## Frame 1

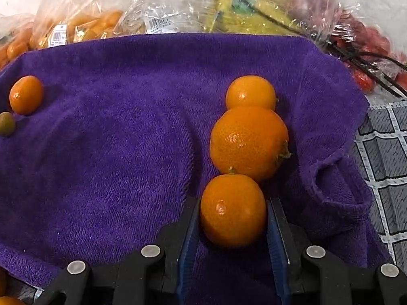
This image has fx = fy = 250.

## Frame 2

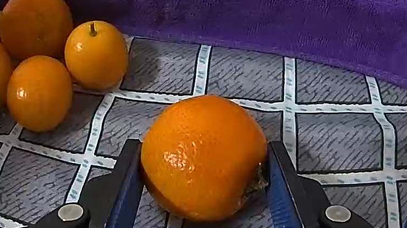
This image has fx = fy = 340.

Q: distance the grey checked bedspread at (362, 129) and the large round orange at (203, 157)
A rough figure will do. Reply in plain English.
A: In the real scene, the grey checked bedspread at (362, 129) and the large round orange at (203, 157) are separated by 75 mm, point to point.
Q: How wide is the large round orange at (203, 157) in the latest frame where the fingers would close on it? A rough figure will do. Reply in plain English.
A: Measured across, the large round orange at (203, 157) in the latest frame comes to 41 mm.
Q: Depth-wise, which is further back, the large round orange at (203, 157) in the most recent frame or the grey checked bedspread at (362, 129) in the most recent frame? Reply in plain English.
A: In terms of distance to the camera, between the large round orange at (203, 157) in the most recent frame and the grey checked bedspread at (362, 129) in the most recent frame the larger belongs to the grey checked bedspread.
